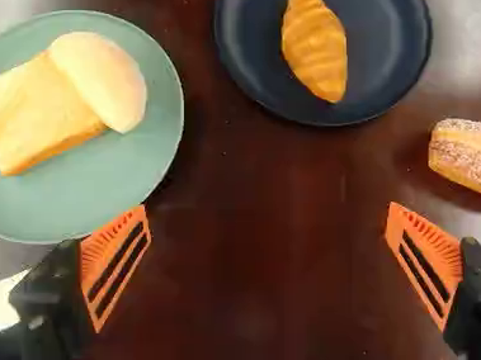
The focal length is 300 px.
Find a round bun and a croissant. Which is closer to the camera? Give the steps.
Round bun: pixel (103, 77), depth ≈ 28.9 cm
Croissant: pixel (316, 43), depth ≈ 31.9 cm
Depths: 28.9 < 31.9
Answer: round bun
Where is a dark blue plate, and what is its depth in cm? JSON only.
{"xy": [388, 77], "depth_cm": 35.8}
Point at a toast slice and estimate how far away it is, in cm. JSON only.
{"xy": [38, 112], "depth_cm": 31.4}
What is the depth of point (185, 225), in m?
0.318
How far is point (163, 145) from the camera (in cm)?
32.4
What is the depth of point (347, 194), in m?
0.332
